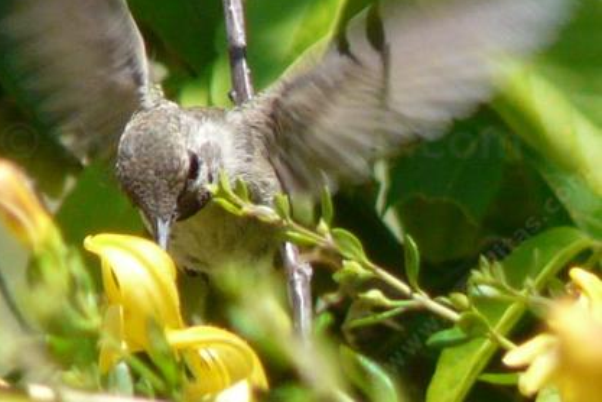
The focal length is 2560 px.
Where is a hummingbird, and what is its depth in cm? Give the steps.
Pixel: (289, 117)
Edges: (42, 113), (553, 35)
Apparent size = sqrt((553 - 42)^2 + (113 - 35)^2) = 517 px
Real size ≈ 8.1 cm
Distance = focal length * real size / apparent size = 2560 * 8.1 / 517 = 40.1 cm
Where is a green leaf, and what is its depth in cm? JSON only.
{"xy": [286, 19], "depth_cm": 38.4}
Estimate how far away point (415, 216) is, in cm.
41.2
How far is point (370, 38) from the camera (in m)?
0.38
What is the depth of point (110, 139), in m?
0.43
